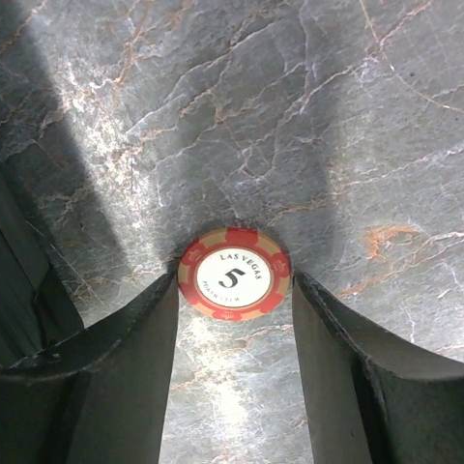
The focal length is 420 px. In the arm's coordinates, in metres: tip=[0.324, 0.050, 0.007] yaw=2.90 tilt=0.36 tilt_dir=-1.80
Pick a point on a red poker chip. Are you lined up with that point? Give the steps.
Red poker chip: at (233, 268)
Where the gripper would land: (234, 280)
Offset right in the image ≈ 0.000 m
Offset up in the image ≈ 0.007 m
Image right, in the arm's axes = (cos(yaw), sin(yaw)) = (cos(2.90), sin(2.90)) = (-0.971, 0.239)
Image up, in the arm's axes = (-sin(yaw), cos(yaw)) = (-0.239, -0.971)
Move = offset right × image right + offset up × image up = 0.000 × (-0.971, 0.239) + 0.007 × (-0.239, -0.971) = (-0.002, -0.007) m
Goal = tip + move = (0.324, 0.050) + (-0.002, -0.007) = (0.322, 0.043) m
Length of the move = √((-0.002)² + (-0.007)²) = 0.007 m
Lined up (within 0.02 m)? 0.007 < 0.02, so yes
